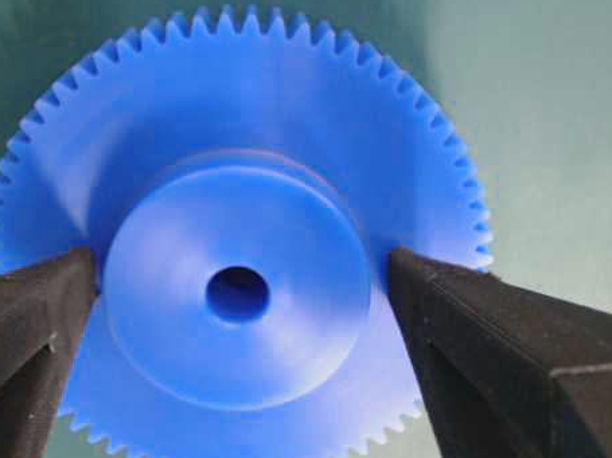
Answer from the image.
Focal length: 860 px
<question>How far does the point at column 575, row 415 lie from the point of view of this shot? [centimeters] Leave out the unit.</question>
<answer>9.2</answer>
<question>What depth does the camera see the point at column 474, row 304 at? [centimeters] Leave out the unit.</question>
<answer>12.4</answer>
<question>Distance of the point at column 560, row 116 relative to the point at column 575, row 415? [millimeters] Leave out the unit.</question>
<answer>110</answer>
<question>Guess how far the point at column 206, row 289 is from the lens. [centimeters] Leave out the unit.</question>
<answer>16.7</answer>
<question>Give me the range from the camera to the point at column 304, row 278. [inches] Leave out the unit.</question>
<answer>6.5</answer>
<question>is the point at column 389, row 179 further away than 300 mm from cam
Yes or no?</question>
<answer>No.</answer>
